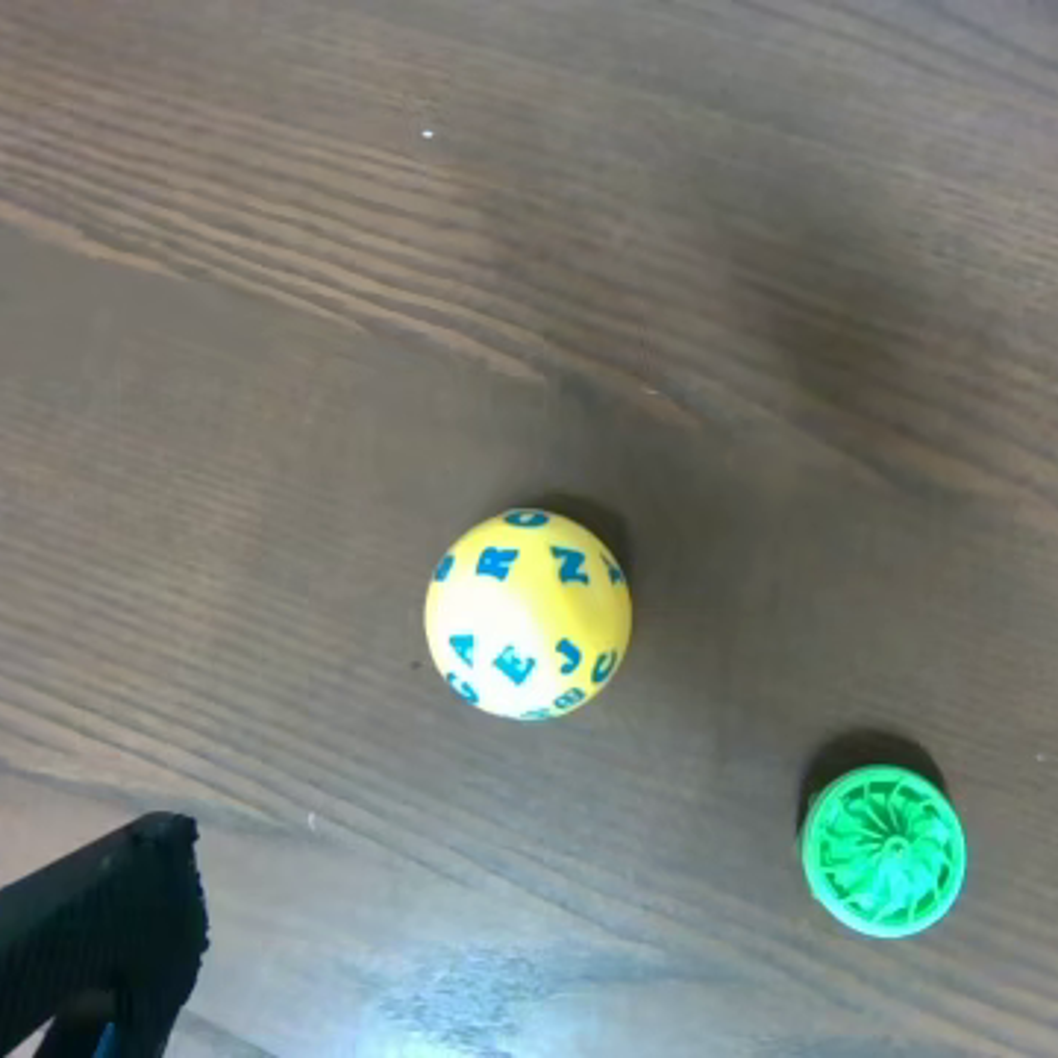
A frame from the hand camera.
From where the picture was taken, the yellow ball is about twenty-eight centimetres away.
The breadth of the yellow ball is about six centimetres.
